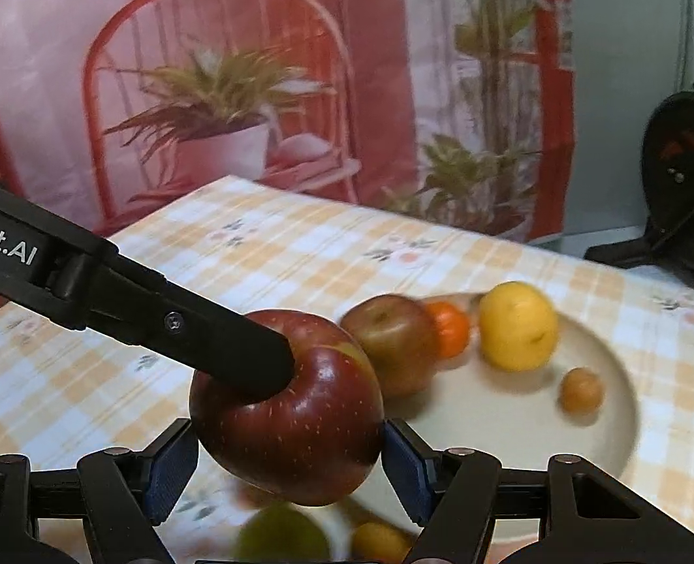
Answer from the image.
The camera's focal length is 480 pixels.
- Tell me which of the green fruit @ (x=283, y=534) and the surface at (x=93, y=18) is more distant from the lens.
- Looks like the surface at (x=93, y=18).
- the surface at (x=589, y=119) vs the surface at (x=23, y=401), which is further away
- It would be the surface at (x=589, y=119).
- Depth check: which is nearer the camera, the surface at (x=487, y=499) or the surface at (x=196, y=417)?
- Closer: the surface at (x=487, y=499)
